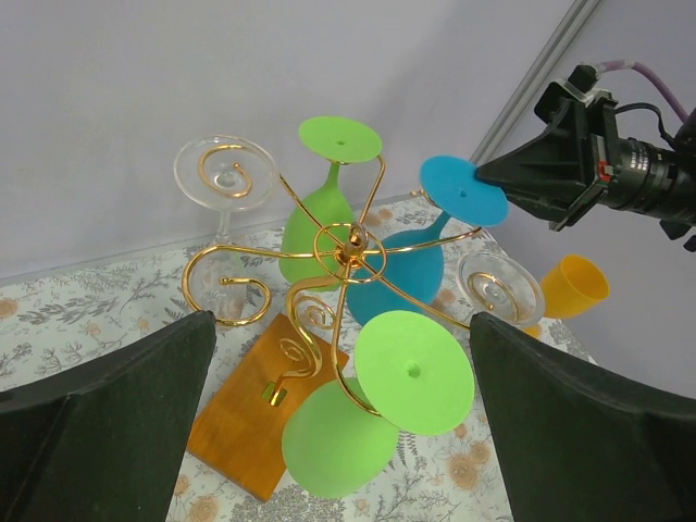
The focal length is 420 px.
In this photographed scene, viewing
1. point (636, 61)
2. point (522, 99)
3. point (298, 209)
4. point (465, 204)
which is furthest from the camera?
point (522, 99)

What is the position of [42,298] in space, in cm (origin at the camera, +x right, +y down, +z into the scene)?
(-39.8, 4.2, 53.9)

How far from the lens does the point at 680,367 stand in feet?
2.315

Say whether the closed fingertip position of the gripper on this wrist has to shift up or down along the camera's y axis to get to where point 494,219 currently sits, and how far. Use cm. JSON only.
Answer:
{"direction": "up", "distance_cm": 5.3}

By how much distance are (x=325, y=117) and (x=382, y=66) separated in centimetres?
24.7

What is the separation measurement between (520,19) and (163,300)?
684mm

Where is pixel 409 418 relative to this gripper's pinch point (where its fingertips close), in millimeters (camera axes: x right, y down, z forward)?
(34, 61, 71)

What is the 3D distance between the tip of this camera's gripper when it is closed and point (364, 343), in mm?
92

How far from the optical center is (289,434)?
0.327 m

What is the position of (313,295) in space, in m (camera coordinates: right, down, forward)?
(-0.058, 0.046, 0.665)

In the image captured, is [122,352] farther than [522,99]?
No

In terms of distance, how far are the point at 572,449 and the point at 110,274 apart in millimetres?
633

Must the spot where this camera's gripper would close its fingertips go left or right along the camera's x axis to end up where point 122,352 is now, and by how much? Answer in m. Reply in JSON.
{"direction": "left", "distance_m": 0.052}

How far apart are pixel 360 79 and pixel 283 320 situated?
0.354 meters

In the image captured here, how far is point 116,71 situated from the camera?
41.5cm

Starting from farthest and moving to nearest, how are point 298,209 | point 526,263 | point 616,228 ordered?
point 526,263 > point 616,228 > point 298,209

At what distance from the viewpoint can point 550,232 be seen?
2.762 feet

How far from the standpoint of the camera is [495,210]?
316mm

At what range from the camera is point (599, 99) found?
347mm

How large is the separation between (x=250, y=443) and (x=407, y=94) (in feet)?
1.790

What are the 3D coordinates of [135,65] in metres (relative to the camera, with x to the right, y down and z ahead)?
(-0.217, -0.201, 0.420)

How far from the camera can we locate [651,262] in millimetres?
702

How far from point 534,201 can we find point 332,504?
0.408m

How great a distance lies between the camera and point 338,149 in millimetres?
366

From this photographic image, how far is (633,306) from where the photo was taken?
74.4 cm

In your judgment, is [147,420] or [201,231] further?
[201,231]

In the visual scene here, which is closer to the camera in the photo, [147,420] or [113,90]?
[147,420]
